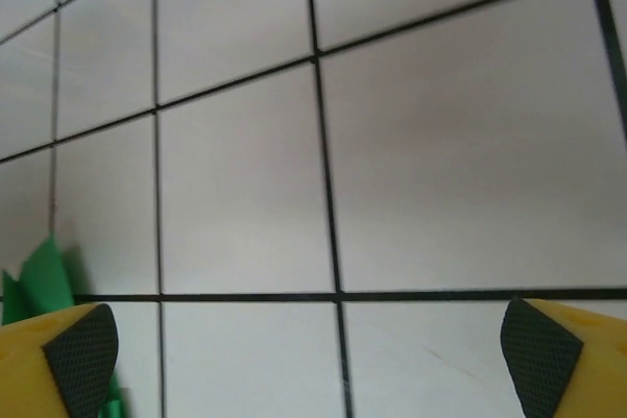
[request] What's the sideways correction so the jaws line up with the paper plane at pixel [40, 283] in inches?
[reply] Roughly 6.3 inches to the left for the paper plane at pixel [40, 283].
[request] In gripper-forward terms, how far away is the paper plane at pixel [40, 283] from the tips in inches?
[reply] I'd say 4.8 inches.
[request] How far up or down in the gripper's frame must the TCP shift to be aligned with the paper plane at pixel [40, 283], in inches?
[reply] In the tool frame, the vertical correction needed to align with the paper plane at pixel [40, 283] is 3.9 inches down.
